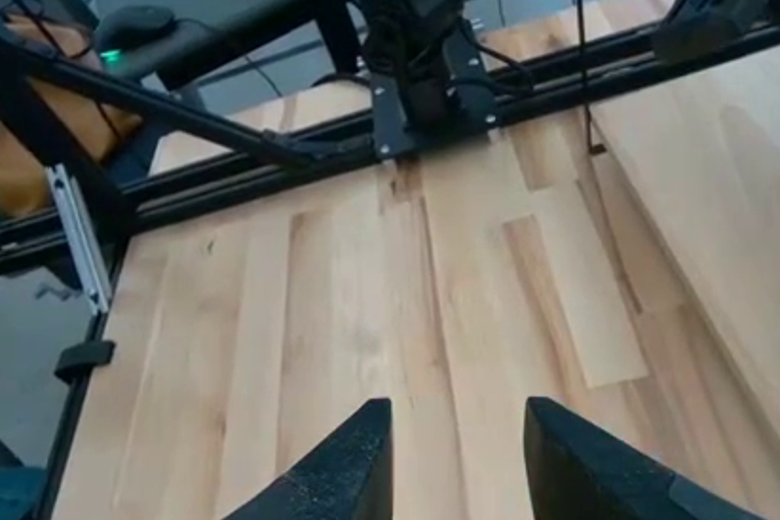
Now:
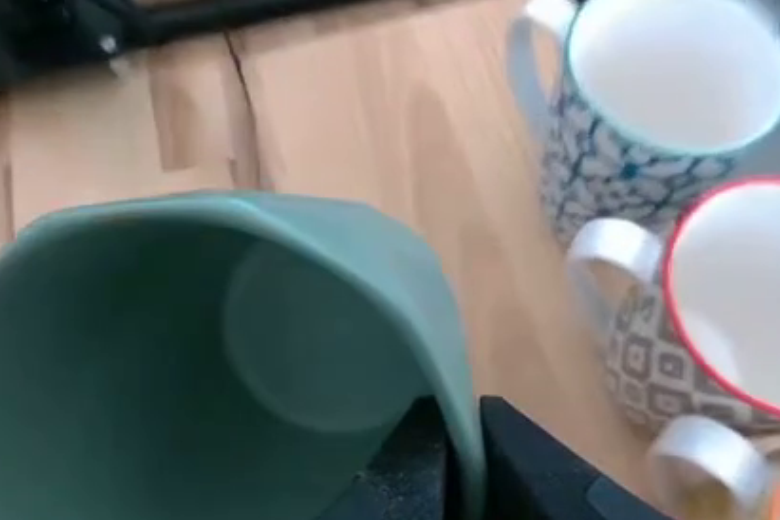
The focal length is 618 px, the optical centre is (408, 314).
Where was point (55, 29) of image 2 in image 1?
[455, 116]
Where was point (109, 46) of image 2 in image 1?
[491, 120]
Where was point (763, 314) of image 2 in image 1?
out of view
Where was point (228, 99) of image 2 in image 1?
[570, 146]
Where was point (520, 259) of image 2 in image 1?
out of view
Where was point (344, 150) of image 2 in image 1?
[676, 147]
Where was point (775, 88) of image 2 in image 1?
out of view
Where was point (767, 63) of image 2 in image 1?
out of view
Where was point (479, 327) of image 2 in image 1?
out of view
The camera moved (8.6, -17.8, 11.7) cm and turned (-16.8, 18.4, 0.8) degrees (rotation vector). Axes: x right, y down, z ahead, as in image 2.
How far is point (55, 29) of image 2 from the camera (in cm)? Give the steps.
Same point in image 1: (455, 116)
Lens distortion: small
Without the rotation = (455, 116) rotated by (16.8, -18.4, -0.8) degrees = (238, -123)
Disparity in x = 238 - 55 = 183 px
Pixels from centre = 238 - 408 = -170 px
Depth = (focal length * move right - pixels from centre * move ahead) / disparity = (618 * 8.6 - (-170) * 11.7) / 183 = (5314.8 - (-1989)) / 183 = 7303.8 / 183 = 39.9 cm
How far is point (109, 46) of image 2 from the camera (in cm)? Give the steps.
Same point in image 1: (491, 120)
Lens distortion: small
Without the rotation = (491, 120) rotated by (16.8, -18.4, -0.8) degrees = (282, -111)
Disparity in x = 282 - 109 = 173 px
Pixels from centre = 282 - 408 = -126 px
Depth = (focal length * move right - pixels from centre * move ahead) / disparity = (618 * 8.6 - (-126) * 11.7) / 173 = (5314.8 - (-1474.2)) / 173 = 6789 / 173 = 39.2 cm
